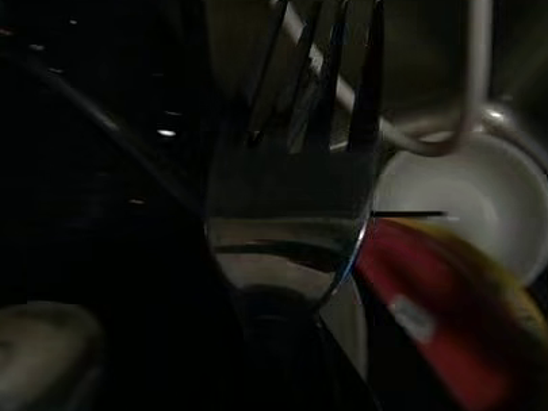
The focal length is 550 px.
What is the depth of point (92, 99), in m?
0.212
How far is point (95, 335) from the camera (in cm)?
13.6
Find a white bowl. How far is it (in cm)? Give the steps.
Position in the image: (495, 196)
Edge pixels: (457, 233), (504, 140)
Size in the image = √((504 - 457)² + (233 - 140)²) = 104 px
True size ≈ 9.3 cm
Distance = focal length × true size / size in the image = 550 × 9.3 / 104 = 49.2 cm
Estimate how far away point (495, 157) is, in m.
0.475
